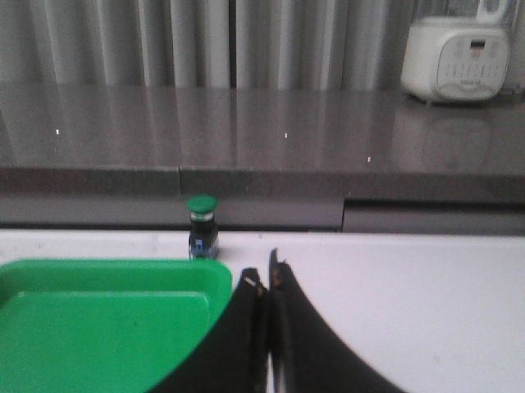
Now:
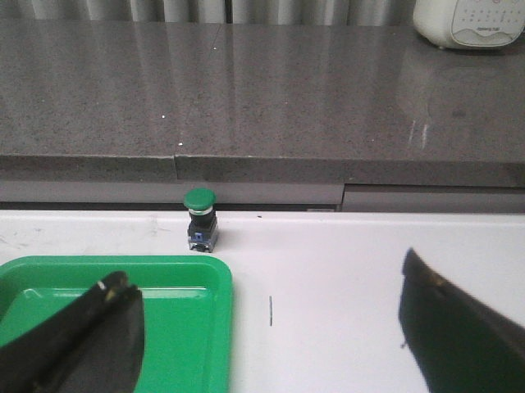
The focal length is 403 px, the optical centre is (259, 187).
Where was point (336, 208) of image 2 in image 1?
[337, 230]
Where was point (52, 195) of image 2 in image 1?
[55, 213]
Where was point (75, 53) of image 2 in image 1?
[89, 104]
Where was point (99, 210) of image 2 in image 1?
[100, 229]
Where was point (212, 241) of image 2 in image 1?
[212, 254]
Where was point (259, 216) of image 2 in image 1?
[260, 236]
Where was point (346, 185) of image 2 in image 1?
[345, 203]
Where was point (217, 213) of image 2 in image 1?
[219, 231]
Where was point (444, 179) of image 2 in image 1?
[441, 194]
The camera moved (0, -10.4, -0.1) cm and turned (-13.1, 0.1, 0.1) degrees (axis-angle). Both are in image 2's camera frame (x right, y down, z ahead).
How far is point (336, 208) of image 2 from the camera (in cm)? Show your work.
In image 1: (337, 230)
Lens distortion: small
Without the rotation = (337, 230) rotated by (13.1, -0.1, -0.1) degrees = (336, 137)
Shift in y = 137 − 208 = -71 px
Pixels from centre = 137 − 187 = -50 px
Depth = (focal length × move down − pixels from centre × move ahead) ÷ shift = (403 × (-10.4) − (-50) × (-0.1)) ÷ (-71) = (-4191.2 − 5) ÷ (-71) = -4196.2 ÷ (-71) = 59.1 cm
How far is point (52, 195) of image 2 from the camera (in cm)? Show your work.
In image 1: (55, 213)
Lens distortion: small
Without the rotation = (55, 213) rotated by (13.1, -0.1, -0.1) degrees = (52, 121)
Shift in y = 121 − 195 = -74 px
Pixels from centre = 121 − 187 = -66 px
Depth = (focal length × move down − pixels from centre × move ahead) ÷ shift = (403 × (-10.4) − (-66) × (-0.1)) ÷ (-74) = (-4191.2 − 6.6) ÷ (-74) = -4197.8 ÷ (-74) = 56.7 cm
